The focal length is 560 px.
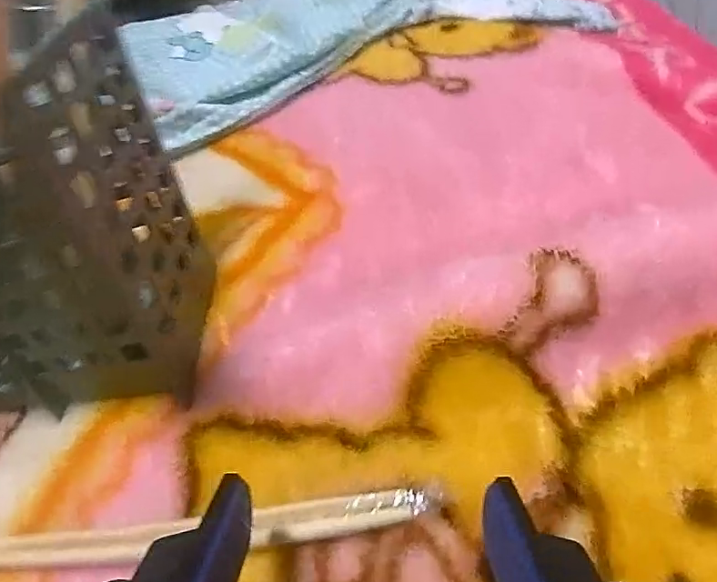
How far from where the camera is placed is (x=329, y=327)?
0.612 ft

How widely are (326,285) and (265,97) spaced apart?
6.40 inches

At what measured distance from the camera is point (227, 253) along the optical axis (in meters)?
0.229

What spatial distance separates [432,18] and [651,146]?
0.204 m

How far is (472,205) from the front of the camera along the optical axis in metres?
0.219

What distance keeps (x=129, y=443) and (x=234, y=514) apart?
9.1 centimetres

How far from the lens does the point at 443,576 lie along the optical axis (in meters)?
0.127

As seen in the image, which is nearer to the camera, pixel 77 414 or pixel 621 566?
pixel 621 566

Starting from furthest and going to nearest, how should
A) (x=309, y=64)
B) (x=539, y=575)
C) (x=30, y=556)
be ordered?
1. (x=309, y=64)
2. (x=30, y=556)
3. (x=539, y=575)

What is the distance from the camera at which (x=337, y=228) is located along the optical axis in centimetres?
22.4

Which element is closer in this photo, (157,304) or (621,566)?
(621,566)

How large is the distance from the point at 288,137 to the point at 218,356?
0.139 m

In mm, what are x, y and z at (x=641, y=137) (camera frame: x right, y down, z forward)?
(132, -75, 233)

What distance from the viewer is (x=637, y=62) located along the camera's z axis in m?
0.280

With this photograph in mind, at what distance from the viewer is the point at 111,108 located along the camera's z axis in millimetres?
152

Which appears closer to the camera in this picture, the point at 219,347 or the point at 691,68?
the point at 219,347

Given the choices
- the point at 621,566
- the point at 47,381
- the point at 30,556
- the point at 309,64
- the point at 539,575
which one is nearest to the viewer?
the point at 539,575

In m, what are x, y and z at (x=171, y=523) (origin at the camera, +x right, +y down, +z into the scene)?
(-0.056, 0.067, 0.149)

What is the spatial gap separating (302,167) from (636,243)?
0.154 metres

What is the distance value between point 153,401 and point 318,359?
0.200 feet

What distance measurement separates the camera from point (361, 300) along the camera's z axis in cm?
19.2

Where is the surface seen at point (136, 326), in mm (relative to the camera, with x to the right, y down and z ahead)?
(-67, 9, 159)

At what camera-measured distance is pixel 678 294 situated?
0.165 m
